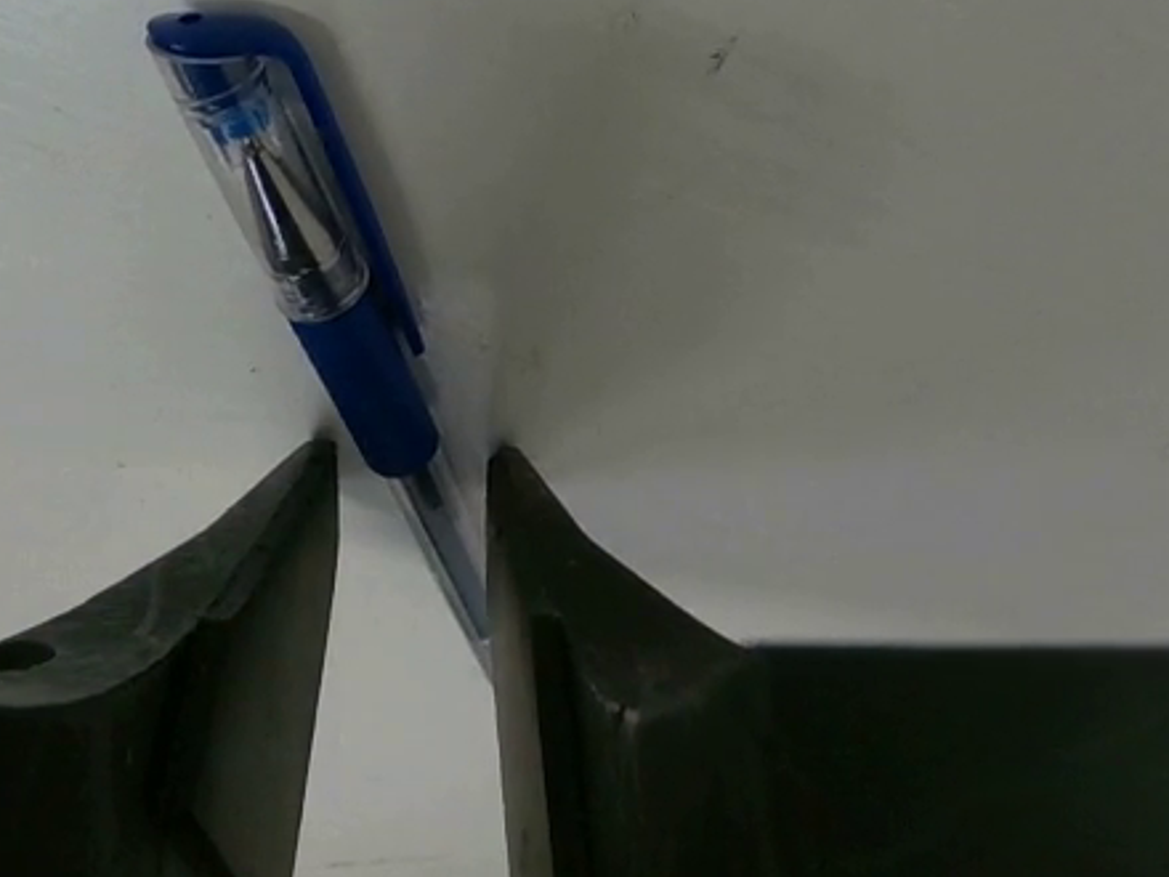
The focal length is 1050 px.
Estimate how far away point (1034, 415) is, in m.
0.13
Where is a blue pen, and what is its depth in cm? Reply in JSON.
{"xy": [245, 81], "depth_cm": 9.7}
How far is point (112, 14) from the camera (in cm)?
9.7
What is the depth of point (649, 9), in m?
0.10
